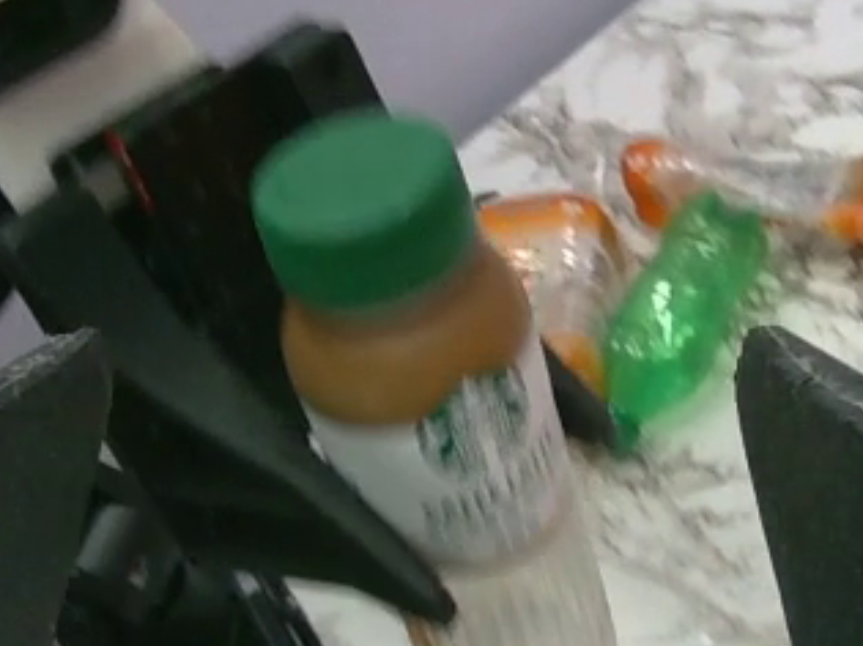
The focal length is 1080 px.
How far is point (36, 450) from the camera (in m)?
0.126
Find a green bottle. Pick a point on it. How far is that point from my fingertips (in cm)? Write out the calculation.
Where the fingertips would meet: at (418, 354), depth ~ 14.9 cm
Green bottle: at (680, 313), depth ~ 60.1 cm
Forward = object depth - fingertip depth = 60.1 - 14.9 = 45.2 cm
Right of the fingertips ~ 12.9 cm
Down from the fingertips ~ 3.7 cm
Straight-line distance = sqrt(forward**2 + right**2 + down**2) = sqrt(45.2**2 + 12.9**2 + 3.7**2) = 47.2 cm
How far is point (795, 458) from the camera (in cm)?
12.2
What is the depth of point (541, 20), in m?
0.940
